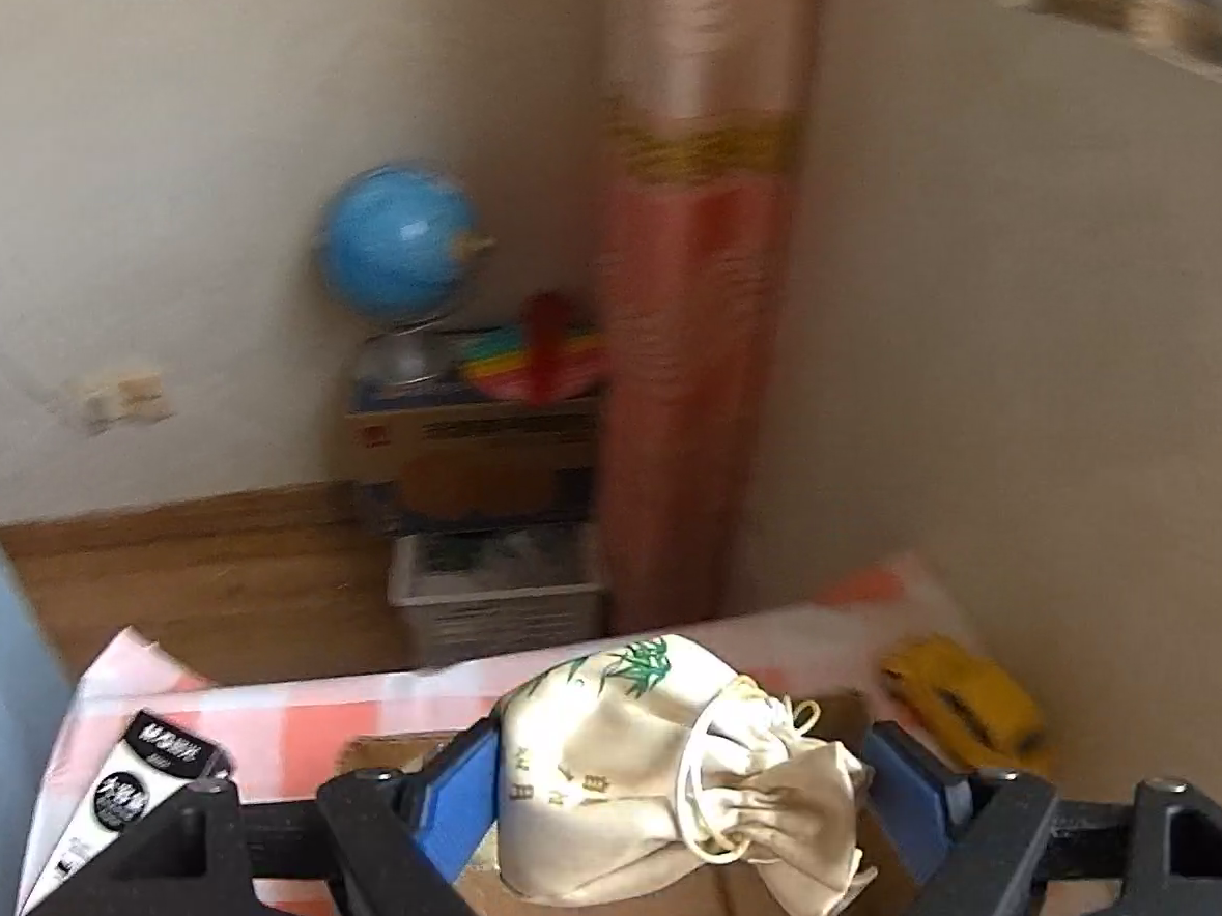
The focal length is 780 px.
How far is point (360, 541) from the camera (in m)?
1.206
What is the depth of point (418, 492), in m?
0.969
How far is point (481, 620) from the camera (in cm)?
101.6
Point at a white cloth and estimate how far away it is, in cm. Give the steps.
Position in the image: (649, 764)
Endpoints: (503, 760), (859, 794)
Size in the image = sqrt((859 - 503)**2 + (794 - 760)**2) = 358 px
Real size ~ 6.1 cm
Distance from the camera = focal length * real size / size in the image = 780 * 6.1 / 358 = 13.3 cm
